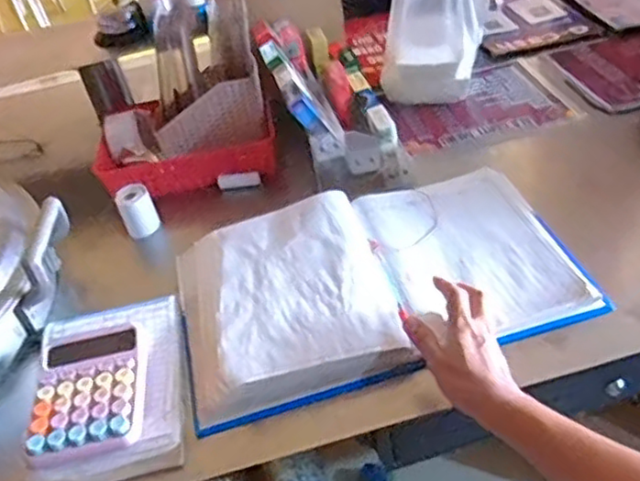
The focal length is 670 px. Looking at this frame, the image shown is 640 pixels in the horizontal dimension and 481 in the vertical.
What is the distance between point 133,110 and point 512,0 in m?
0.777

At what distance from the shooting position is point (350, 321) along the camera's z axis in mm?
689

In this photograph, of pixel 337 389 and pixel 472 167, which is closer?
pixel 337 389

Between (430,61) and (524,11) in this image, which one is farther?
(524,11)

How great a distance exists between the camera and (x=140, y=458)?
634 mm

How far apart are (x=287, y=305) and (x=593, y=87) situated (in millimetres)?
637

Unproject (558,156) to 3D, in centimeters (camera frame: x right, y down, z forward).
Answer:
(33.8, -11.9, 92.7)

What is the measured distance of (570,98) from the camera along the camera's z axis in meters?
1.020

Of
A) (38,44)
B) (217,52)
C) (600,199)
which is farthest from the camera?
(38,44)

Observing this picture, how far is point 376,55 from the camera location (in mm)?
1201

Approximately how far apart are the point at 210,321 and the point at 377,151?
315 millimetres

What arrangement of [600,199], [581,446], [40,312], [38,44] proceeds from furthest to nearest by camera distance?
[38,44]
[600,199]
[40,312]
[581,446]

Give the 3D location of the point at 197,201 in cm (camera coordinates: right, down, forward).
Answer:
(-18.0, -5.8, 98.8)

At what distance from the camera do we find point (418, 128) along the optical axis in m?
1.027

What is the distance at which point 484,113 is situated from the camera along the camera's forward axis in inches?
40.05

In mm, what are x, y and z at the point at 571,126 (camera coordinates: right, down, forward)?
(375, -170, 973)

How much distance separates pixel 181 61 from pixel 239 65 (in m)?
0.082

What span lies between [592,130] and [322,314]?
52.0cm

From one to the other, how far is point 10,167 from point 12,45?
209mm

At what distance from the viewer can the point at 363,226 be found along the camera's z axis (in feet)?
2.692

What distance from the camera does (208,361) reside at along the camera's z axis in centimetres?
71.4

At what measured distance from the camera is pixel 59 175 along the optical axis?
91.5cm

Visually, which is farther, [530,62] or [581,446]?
[530,62]
